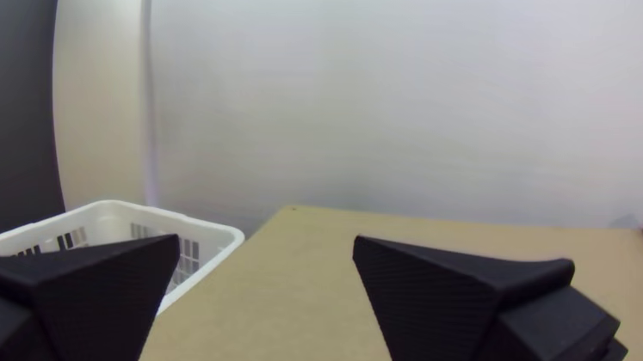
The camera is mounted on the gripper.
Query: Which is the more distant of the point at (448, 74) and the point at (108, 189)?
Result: The point at (108, 189) is more distant.
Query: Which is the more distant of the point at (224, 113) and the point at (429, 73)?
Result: The point at (224, 113) is more distant.
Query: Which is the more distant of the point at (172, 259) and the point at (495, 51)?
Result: The point at (495, 51) is more distant.
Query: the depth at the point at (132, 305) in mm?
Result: Approximately 64mm.
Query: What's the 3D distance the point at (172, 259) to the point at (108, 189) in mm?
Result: I'd say 933mm.
